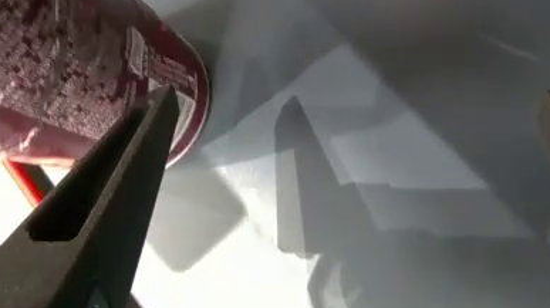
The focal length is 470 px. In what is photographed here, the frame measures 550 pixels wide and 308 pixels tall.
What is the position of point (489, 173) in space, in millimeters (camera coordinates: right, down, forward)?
(88, 8, 183)

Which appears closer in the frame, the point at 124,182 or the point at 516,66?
the point at 124,182

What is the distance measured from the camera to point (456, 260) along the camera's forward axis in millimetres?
181

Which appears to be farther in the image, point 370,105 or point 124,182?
point 370,105

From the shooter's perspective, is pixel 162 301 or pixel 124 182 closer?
pixel 124 182

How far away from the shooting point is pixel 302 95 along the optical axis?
0.672ft

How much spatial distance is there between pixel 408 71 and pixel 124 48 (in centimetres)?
11.7

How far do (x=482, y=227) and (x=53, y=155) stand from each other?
156 mm

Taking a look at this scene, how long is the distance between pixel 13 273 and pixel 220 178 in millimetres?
134

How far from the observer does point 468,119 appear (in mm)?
188

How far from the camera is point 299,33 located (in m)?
0.210

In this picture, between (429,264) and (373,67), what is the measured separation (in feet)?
0.284

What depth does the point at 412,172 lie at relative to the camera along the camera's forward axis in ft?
0.622

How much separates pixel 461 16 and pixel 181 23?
13.1cm

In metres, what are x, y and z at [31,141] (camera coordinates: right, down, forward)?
(-0.066, -0.004, 0.134)

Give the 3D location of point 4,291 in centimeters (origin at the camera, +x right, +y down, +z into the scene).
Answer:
(-3.8, 1.9, 7.2)

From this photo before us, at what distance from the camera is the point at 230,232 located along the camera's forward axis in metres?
0.203

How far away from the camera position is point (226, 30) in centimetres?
21.8

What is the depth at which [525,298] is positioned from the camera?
0.173 m

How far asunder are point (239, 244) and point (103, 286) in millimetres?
118

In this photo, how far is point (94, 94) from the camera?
0.138 meters
